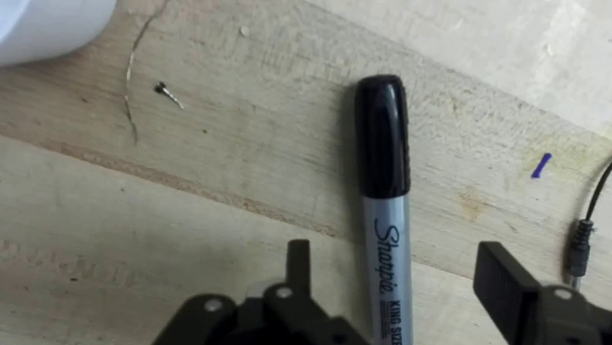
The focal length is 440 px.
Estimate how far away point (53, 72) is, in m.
0.17
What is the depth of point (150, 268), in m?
0.21
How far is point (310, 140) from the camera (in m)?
0.20
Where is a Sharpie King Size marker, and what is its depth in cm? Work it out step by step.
Position in the image: (386, 254)
Edge pixels: (363, 218), (409, 216)
Span in the image = √((409 - 363)² + (218 - 216)²) = 46 px
Real span ≈ 2.1 cm
Distance from the camera = focal length × real span / span in the image = 440 × 2.1 / 46 = 20.1 cm
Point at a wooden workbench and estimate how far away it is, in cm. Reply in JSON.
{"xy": [75, 338], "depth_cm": 21.6}
